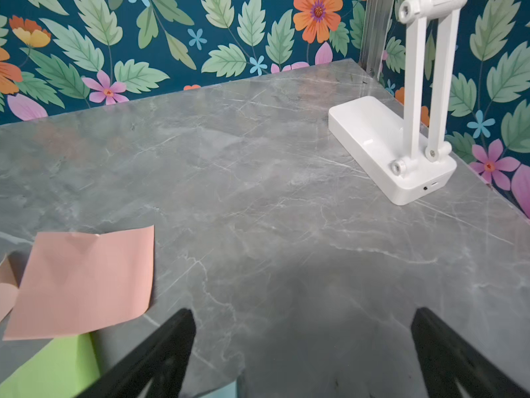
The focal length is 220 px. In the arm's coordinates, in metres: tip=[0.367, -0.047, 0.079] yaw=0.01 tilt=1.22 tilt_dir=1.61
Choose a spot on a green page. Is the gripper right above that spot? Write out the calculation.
Green page: pixel (56, 375)
Going straight down, the gripper lands at: (303, 355)
Offset right in the image ≈ -0.159 m
Offset up in the image ≈ -0.011 m
Image right, in the arm's axes = (cos(yaw), sin(yaw)) = (cos(0.01), sin(0.01)) = (1.000, 0.010)
Image up, in the arm's axes = (-sin(yaw), cos(yaw)) = (-0.010, 1.000)
Move = offset right * image right + offset up * image up = -0.159 * (1.000, 0.010) + (-0.011) * (-0.010, 1.000) = (-0.159, -0.013) m
Target = tip + move = (0.367, -0.047) + (-0.159, -0.013) = (0.208, -0.060) m
Length of the move = sqrt((-0.159)^2 + (-0.013)^2) = 0.160 m
Lined up (within 0.02 m)? 0.160 >= 0.02, so no
